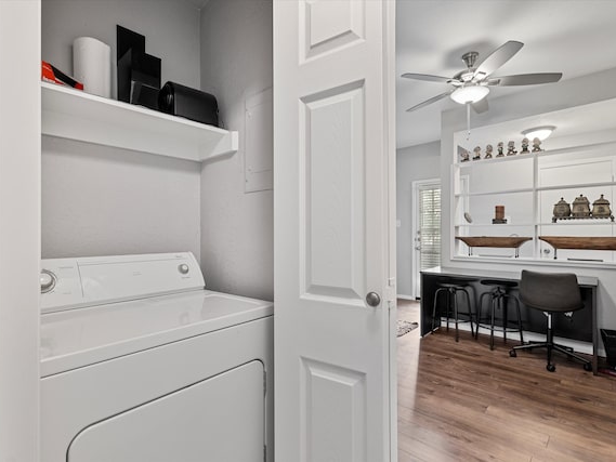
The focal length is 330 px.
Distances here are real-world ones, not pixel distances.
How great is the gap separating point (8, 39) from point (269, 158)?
0.94 meters

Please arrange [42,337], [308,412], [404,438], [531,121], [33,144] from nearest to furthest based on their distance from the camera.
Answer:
[33,144]
[42,337]
[308,412]
[404,438]
[531,121]

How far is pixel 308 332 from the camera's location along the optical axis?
1138 millimetres

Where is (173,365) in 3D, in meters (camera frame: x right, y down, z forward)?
(-0.39, 0.39, 0.98)

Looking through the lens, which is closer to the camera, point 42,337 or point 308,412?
point 42,337

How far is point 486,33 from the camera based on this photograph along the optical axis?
8.39 ft

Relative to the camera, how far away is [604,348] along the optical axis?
293 cm

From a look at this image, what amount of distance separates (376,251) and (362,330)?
0.82 feet

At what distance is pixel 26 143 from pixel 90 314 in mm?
781

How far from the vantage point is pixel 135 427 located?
906 mm

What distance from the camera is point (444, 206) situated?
4.01m

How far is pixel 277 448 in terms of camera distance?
3.91ft

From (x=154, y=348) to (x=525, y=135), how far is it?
4.91 m

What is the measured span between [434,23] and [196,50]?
1752 mm

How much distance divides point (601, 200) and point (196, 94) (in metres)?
3.73

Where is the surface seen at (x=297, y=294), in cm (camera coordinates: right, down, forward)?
(-4, 22, 116)

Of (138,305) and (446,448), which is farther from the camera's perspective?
(446,448)

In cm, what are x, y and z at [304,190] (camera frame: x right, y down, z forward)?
(-1, -14, 115)

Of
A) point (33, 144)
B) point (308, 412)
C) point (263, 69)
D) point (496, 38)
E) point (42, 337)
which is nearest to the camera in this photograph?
point (33, 144)

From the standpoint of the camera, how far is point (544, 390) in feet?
7.88

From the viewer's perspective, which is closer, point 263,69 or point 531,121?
point 263,69

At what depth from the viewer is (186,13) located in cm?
181

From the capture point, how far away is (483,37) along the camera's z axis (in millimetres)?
2618
